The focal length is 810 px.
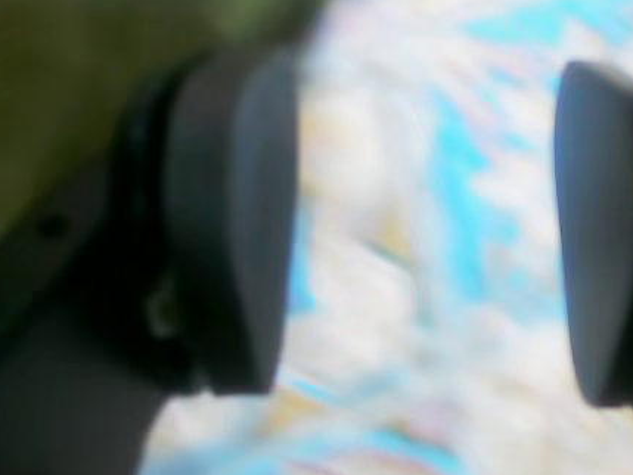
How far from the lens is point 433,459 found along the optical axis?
0.685ft

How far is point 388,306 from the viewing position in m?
0.193

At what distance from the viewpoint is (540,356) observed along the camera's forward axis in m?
0.208

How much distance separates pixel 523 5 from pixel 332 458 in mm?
117

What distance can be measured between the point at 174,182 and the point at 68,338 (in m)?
0.019

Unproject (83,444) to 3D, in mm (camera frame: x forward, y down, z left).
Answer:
(86, 20, 23)

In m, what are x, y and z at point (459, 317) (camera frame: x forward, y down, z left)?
(0.199, 0.019, -0.036)

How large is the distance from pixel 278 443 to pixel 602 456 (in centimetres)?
9.3

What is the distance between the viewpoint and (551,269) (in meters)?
0.201

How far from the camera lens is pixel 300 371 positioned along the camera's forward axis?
19.3 centimetres

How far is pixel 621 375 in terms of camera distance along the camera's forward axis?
9.1 cm

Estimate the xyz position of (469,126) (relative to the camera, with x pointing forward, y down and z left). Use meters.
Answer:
(0.184, -0.026, -0.036)

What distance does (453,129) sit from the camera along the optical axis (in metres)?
0.184

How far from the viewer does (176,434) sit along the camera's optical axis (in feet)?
0.620

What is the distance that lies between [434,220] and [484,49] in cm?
4.2

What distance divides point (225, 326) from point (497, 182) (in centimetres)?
11.4

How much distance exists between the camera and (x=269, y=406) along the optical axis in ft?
0.634
